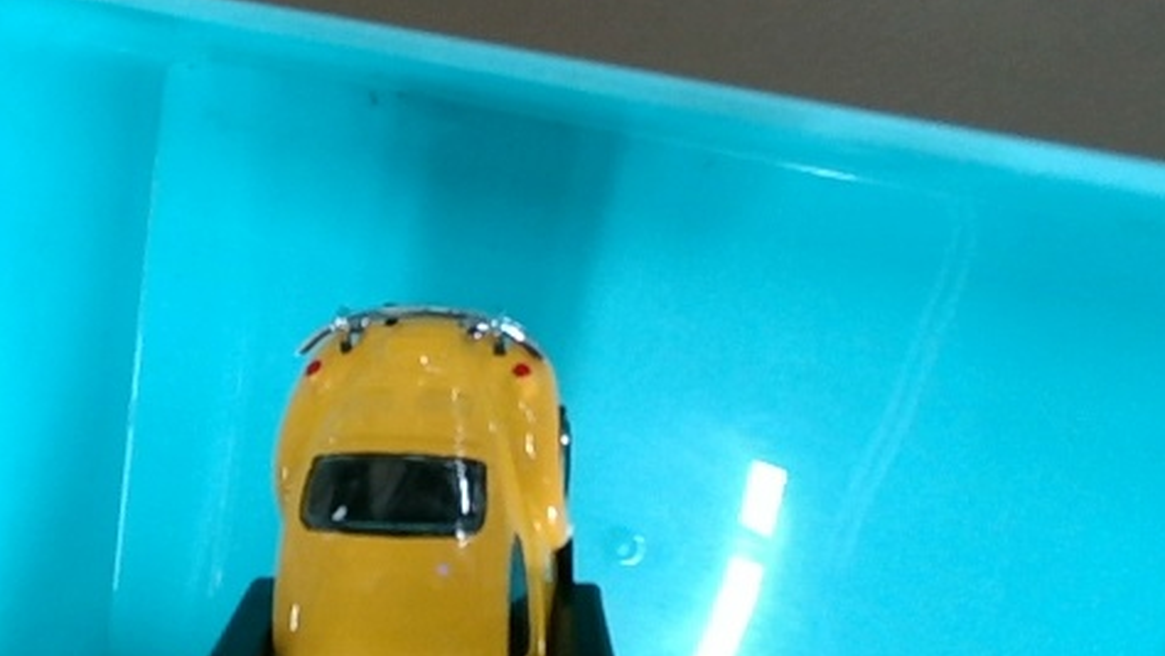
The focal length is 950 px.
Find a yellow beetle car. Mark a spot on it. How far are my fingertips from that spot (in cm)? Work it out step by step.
Where the fingertips would meet: pixel (429, 637), depth ≈ 16.4 cm
Yellow beetle car: pixel (423, 441), depth ≈ 13.3 cm
Ahead = object depth − fingertip depth = 13.3 − 16.4 = -3.1 cm
Right of the fingertips ≈ 0.1 cm
Down from the fingertips ≈ -3.9 cm
Total distance = √(ahead² + right² + down²) = √((-3.1)² + 0.1² + (-3.9)²) = 5.0 cm
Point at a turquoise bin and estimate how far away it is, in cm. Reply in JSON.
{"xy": [920, 386], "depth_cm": 23.7}
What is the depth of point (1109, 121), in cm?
21.9
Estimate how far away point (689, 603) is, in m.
0.258
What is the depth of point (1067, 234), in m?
0.224
